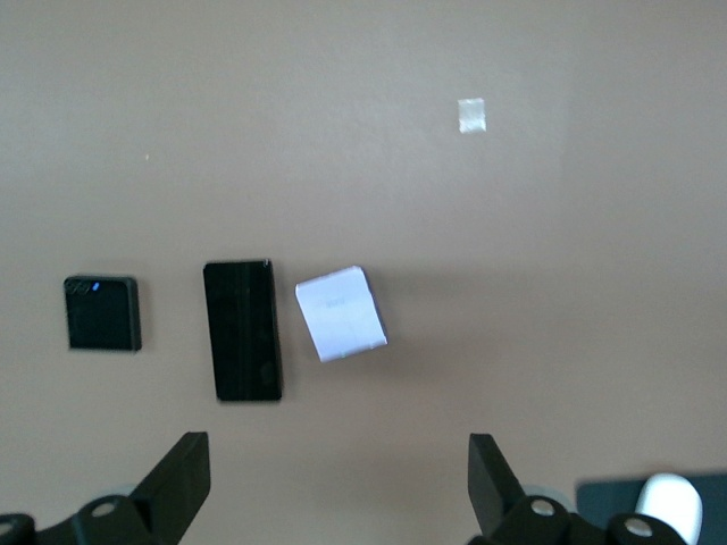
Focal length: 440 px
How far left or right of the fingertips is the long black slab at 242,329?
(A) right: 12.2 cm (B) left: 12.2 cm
B
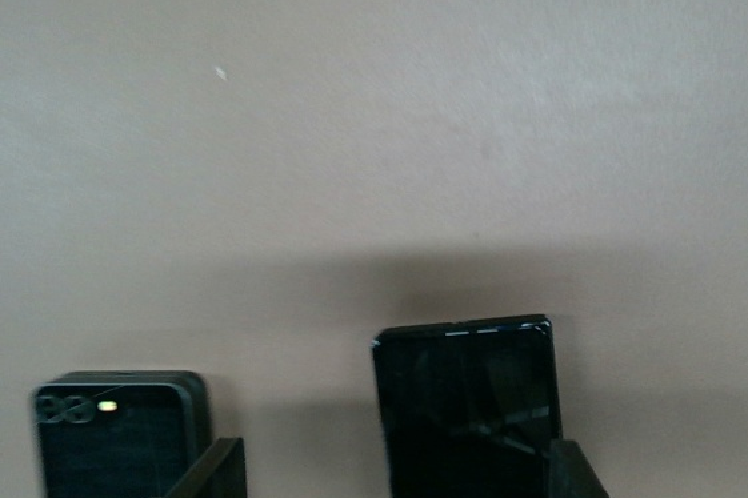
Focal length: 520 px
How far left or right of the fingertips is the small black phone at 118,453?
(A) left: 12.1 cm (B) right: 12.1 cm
A
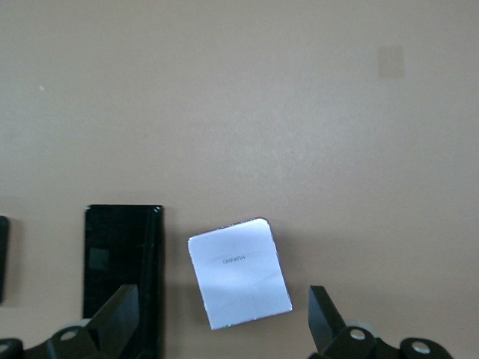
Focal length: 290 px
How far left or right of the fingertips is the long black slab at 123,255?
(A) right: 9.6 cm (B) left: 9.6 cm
B
